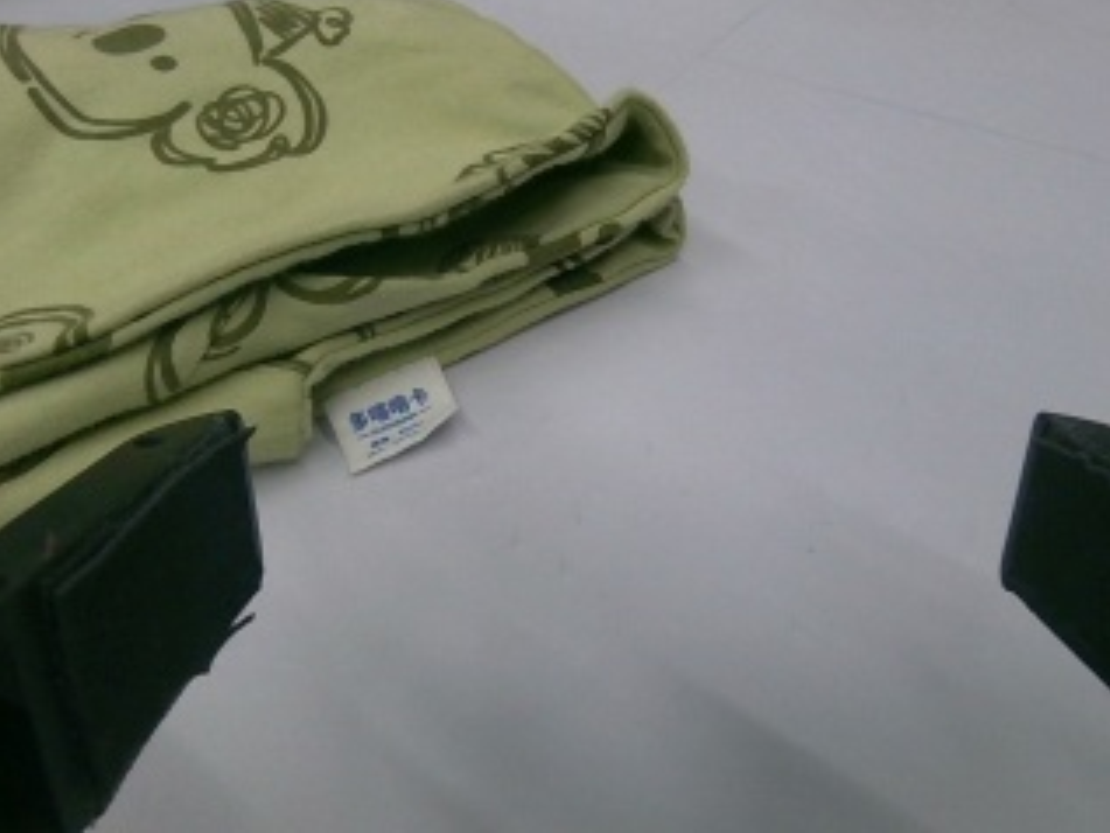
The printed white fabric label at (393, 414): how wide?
It's about 25 mm across.
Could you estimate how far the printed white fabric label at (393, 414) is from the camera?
The printed white fabric label at (393, 414) sits about 158 mm away.
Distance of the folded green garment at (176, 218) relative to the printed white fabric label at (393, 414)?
Best guess: 59 mm.
